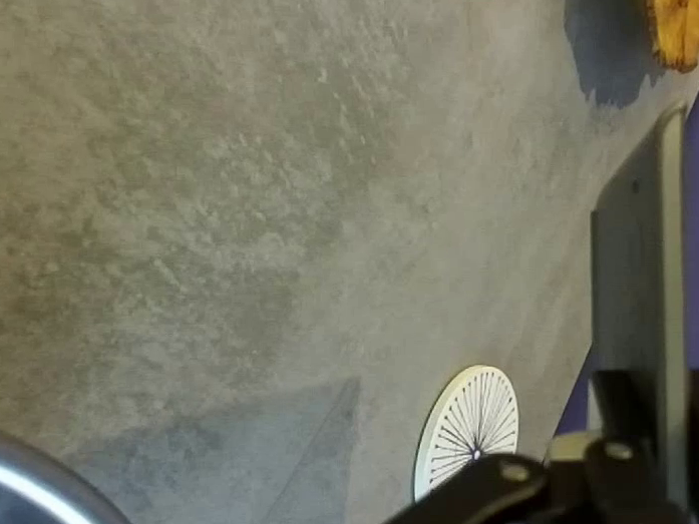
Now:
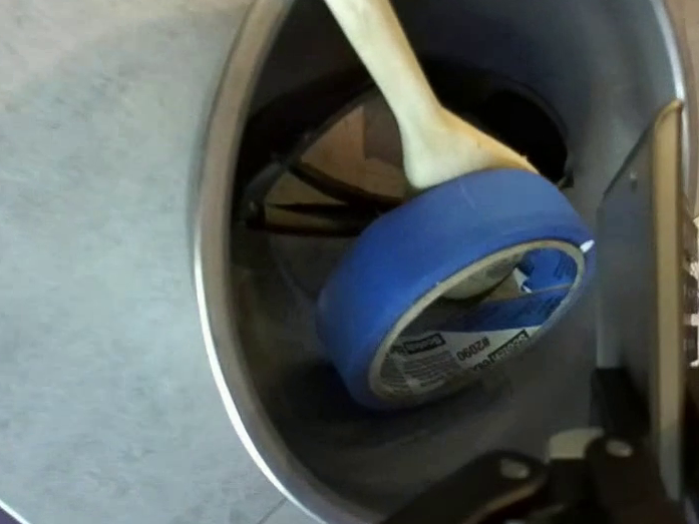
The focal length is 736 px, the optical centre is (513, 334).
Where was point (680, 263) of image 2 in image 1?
moved
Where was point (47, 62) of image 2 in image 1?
out of view
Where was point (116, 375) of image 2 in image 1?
out of view
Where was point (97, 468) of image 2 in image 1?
out of view
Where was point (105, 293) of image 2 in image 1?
out of view
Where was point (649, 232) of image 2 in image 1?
moved
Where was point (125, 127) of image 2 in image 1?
out of view
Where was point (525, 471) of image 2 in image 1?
on the gripper
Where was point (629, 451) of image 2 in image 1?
on the gripper
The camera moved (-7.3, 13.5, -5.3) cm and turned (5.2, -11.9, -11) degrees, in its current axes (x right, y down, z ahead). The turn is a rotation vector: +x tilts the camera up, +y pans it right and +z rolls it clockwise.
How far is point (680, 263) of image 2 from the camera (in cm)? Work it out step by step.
Match in image 1: it moved, so can't triangulate
Estimated depth: about 14.3 cm
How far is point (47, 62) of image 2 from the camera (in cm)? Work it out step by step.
Match in image 1: out of view, so can't triangulate
Estimated depth: about 18.2 cm
